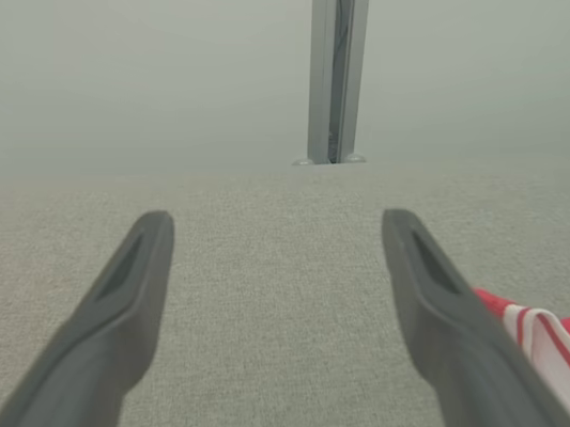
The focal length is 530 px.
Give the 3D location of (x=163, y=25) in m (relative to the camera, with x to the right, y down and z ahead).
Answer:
(-0.157, -0.243, 0.662)

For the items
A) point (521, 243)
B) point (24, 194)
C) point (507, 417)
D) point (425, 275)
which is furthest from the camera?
point (24, 194)

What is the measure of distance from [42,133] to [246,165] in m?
0.29

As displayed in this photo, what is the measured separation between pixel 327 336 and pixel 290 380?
3.4 cm

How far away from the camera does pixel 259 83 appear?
28.31 inches

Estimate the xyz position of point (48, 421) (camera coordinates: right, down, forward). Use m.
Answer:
(-0.028, 0.024, 0.064)

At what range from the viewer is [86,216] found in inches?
15.48

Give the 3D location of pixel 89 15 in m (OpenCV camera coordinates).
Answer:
(-0.248, -0.250, 0.646)

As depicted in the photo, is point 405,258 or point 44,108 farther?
point 44,108

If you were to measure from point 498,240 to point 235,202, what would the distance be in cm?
18.7

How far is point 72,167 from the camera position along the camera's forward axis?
29.95 inches

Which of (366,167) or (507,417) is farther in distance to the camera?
(366,167)

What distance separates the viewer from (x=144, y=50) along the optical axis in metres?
0.68

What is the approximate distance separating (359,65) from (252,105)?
0.527 ft

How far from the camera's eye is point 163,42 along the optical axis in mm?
674

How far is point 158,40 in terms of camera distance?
0.67m

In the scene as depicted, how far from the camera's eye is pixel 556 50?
735mm

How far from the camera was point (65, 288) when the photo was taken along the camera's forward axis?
1.031 ft

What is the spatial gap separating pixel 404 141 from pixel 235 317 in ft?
1.89

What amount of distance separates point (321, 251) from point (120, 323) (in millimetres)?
269

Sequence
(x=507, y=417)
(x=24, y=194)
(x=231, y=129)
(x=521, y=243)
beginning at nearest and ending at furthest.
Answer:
(x=507, y=417), (x=521, y=243), (x=24, y=194), (x=231, y=129)

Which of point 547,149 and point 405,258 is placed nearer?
point 405,258

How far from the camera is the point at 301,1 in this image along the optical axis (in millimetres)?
662
